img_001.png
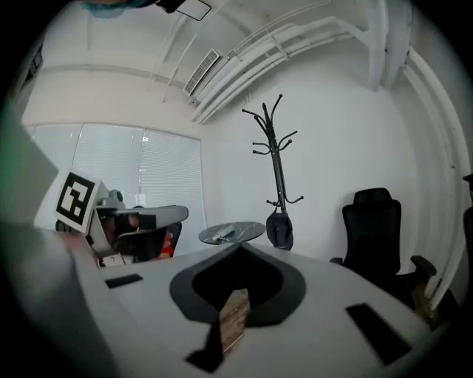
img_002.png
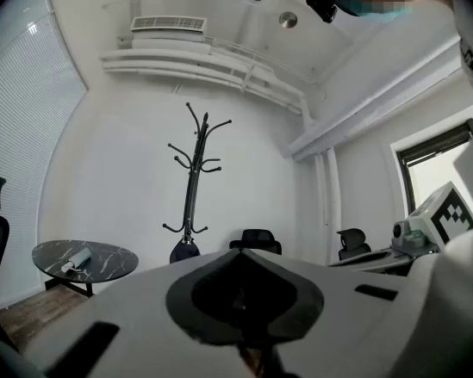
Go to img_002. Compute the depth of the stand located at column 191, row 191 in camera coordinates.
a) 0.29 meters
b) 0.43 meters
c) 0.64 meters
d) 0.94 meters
c
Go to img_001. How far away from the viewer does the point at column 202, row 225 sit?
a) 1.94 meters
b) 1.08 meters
a
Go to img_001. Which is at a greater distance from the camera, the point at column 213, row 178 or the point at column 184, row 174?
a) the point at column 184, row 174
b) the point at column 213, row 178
b
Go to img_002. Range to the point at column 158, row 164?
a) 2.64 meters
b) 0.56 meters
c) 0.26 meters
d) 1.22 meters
d
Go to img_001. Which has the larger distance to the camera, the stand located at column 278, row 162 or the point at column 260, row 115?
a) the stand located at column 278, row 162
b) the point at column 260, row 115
b
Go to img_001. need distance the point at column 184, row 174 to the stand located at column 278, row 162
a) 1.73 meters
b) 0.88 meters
a
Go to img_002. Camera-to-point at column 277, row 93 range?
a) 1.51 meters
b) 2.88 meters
a
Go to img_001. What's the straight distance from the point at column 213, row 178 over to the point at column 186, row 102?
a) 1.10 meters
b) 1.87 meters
b
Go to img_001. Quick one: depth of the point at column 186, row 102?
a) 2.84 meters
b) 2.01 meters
b
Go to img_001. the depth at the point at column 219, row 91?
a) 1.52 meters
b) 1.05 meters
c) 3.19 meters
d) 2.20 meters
a
